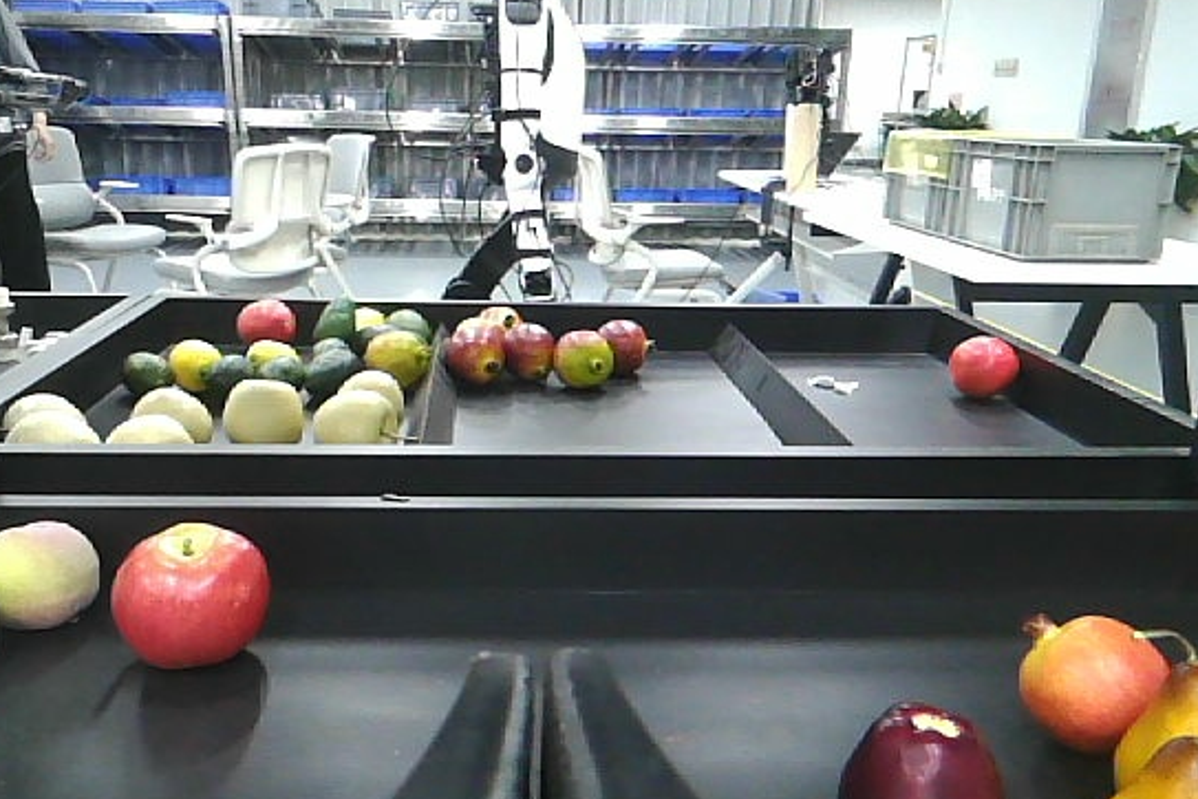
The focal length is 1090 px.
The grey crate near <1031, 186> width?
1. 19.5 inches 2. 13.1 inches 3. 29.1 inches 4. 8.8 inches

4.

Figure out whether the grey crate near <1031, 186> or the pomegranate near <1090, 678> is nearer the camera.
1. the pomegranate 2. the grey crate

1.

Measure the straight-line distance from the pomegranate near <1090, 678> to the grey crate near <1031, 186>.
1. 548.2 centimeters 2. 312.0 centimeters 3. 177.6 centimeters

3.

